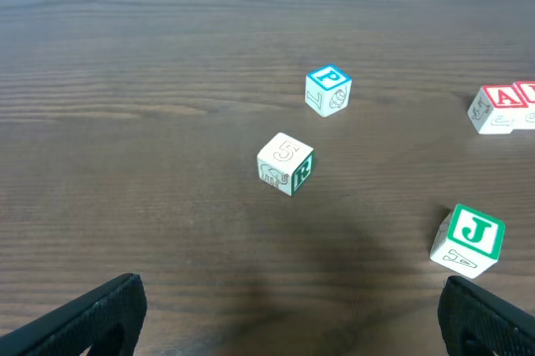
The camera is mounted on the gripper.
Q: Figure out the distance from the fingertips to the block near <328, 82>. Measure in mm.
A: Looks like 220 mm.
